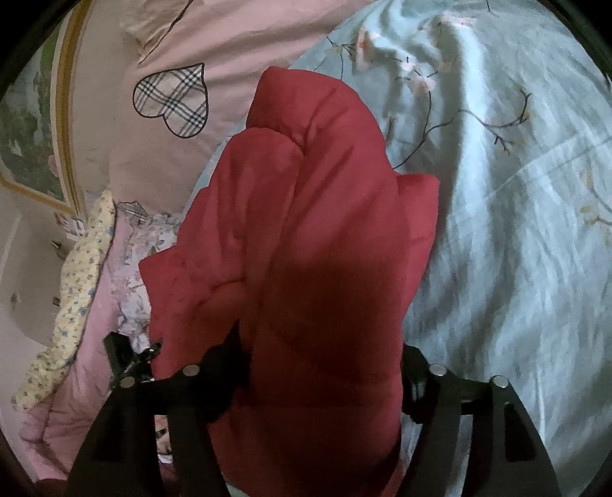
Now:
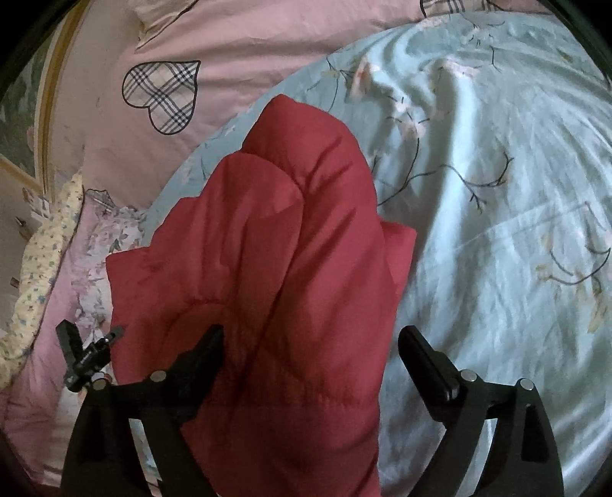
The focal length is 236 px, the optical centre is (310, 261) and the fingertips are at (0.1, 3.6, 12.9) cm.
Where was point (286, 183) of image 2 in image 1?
[284, 144]
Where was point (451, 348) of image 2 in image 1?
[495, 314]
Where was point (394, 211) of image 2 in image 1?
[416, 168]
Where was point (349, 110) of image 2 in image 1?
[358, 82]
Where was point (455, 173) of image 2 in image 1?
[473, 117]
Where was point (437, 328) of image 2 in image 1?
[477, 292]
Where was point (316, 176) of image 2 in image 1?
[311, 129]
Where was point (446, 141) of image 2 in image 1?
[458, 87]
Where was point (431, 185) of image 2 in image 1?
[451, 134]
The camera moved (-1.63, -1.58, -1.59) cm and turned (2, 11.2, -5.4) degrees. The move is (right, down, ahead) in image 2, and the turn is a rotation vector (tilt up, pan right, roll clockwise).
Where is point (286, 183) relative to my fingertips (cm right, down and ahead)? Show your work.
Match in image 1: (284, 144)
Lens distortion: small
Without the rotation = (284, 144) rotated by (-2, -11.2, 5.4) degrees = (248, 146)
Disparity in x = 248 − 286 = -38 px
Pixels from centre = 248 − 310 = -62 px
Depth = (focal length × move right − pixels from centre × move ahead) / disparity = (236 × (-1.63) − (-62) × (-1.59)) / (-38) = (-384.68 − 98.58) / (-38) = -483.26 / (-38) = 12.7 cm
Right of the camera ≈ -1.4 cm
Down from the camera ≈ -4.4 cm
From the fingertips = (right, down, depth) − fingertips = (-1.4, -4.4, 12.7) − (0.1, 3.6, 12.9) = (-1.5, -8.0, -0.2) cm
Between the fingers? no
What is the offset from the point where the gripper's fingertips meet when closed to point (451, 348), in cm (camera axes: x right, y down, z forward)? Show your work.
Match in image 1: (495, 314)
Lens distortion: too large to triangulate
Depth ≈ 11.7 cm
Right of the camera ≈ 8.5 cm
Down from the camera ≈ 5.2 cm
From the fingertips = (right, down, depth) − fingertips = (8.5, 5.2, 11.7) − (0.1, 3.6, 12.9) = (8.4, 1.6, -1.2) cm
Between the fingers? no
